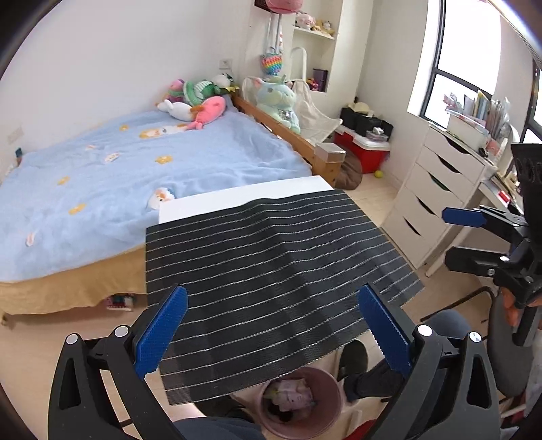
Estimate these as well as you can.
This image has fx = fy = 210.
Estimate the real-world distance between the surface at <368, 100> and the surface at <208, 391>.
Approx. 206.6 centimetres.
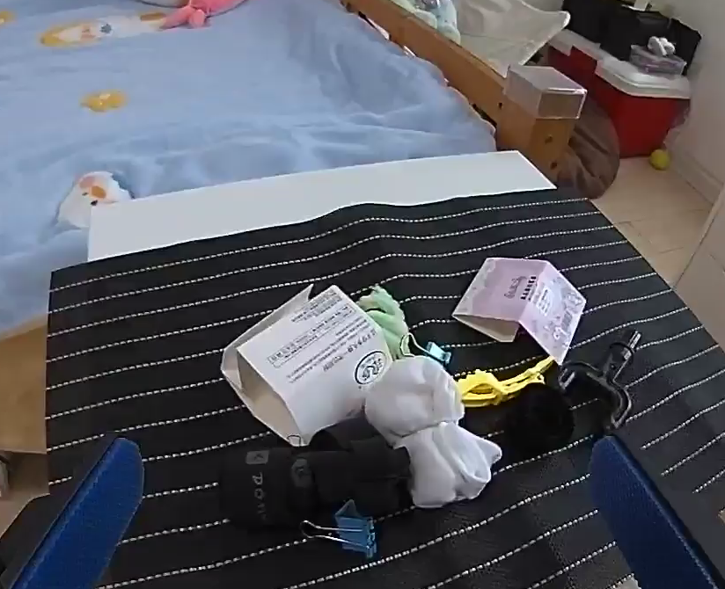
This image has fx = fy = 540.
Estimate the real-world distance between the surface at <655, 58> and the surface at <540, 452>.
Approx. 150.7 centimetres.
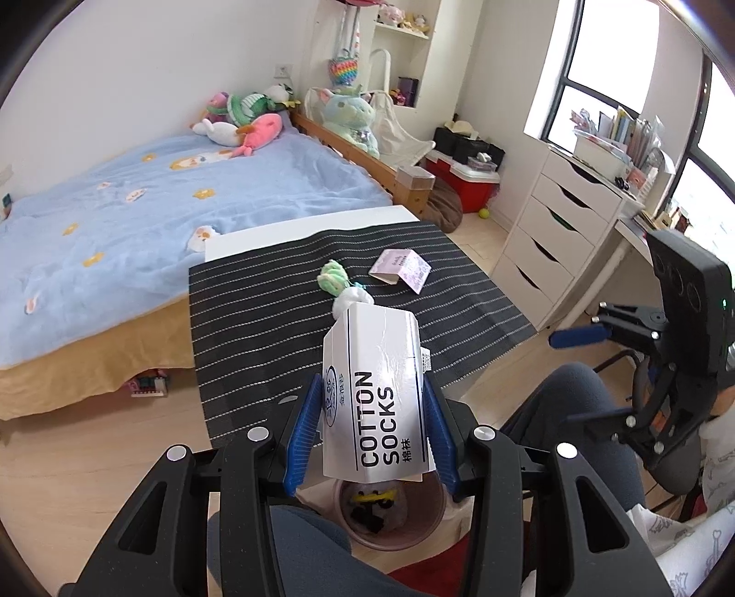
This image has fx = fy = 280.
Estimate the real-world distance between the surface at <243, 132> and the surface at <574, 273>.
Approx. 140.4 centimetres.
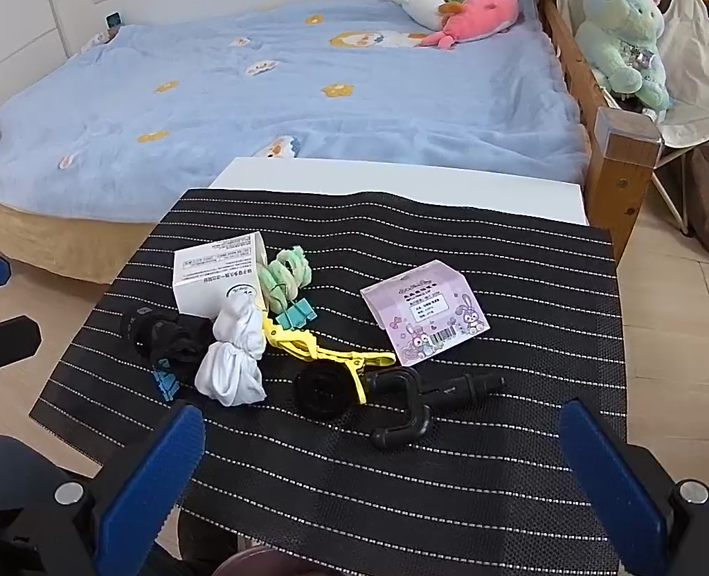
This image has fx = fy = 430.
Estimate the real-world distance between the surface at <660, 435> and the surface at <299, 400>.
Approx. 75.2 centimetres.
